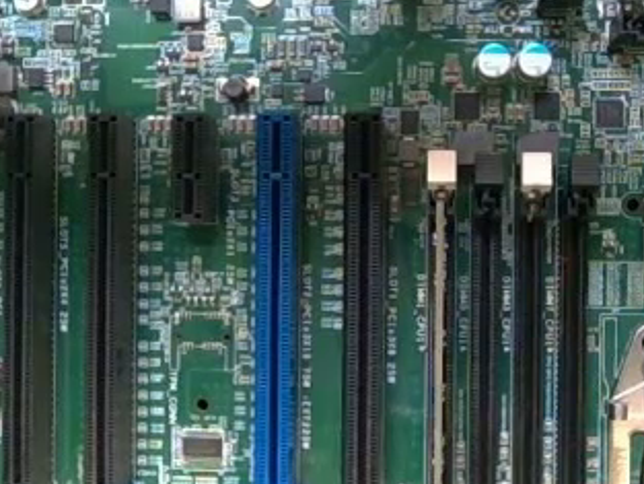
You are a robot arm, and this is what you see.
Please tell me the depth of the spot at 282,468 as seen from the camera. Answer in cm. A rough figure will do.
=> About 19 cm from the camera.
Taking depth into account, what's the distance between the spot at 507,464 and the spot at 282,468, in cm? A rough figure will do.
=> ~5 cm
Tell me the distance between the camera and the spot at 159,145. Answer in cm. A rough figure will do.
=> About 20 cm from the camera.
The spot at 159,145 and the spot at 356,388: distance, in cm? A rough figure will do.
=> Looks like 8 cm.
